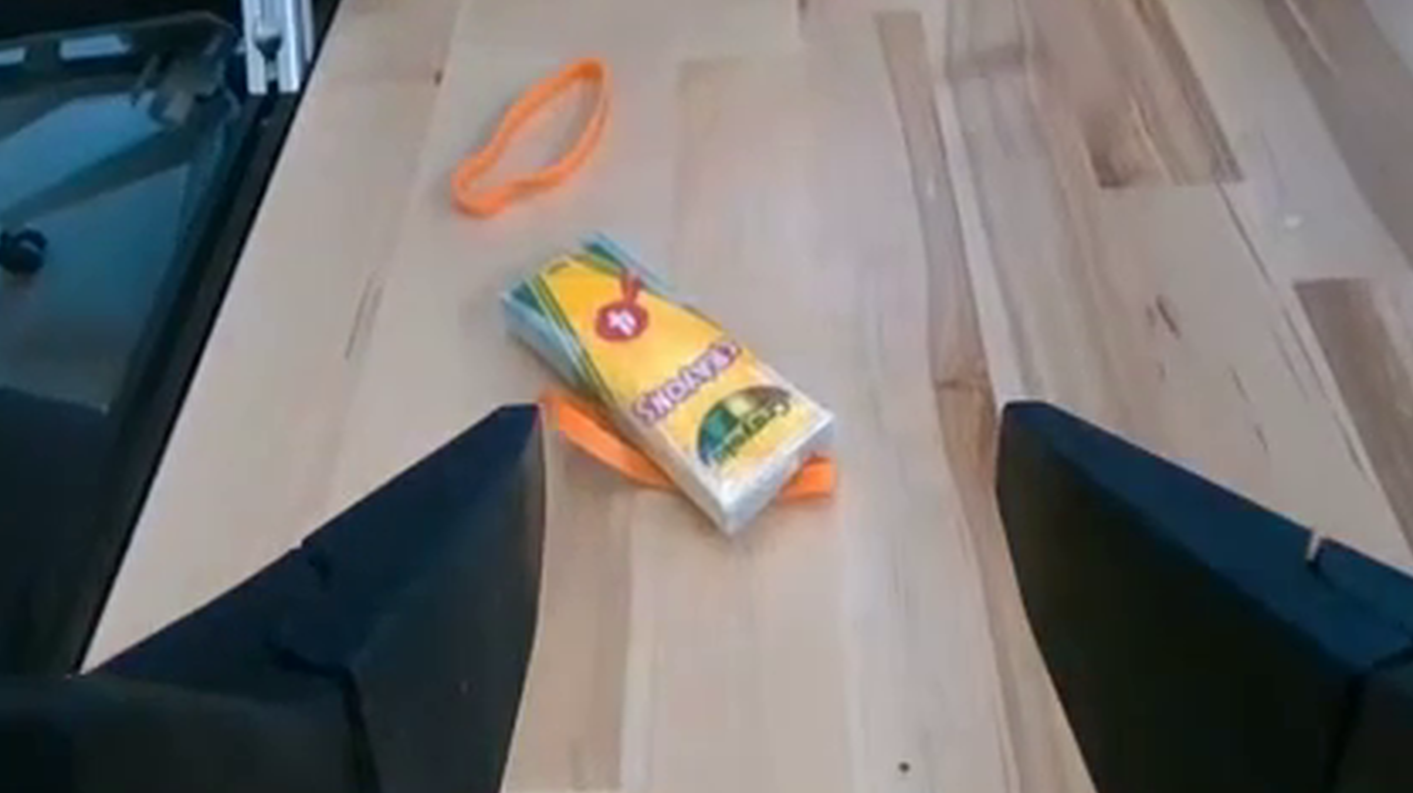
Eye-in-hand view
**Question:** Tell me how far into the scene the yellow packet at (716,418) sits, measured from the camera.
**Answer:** roughly 0.276 metres

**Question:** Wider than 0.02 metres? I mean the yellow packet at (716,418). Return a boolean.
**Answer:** true

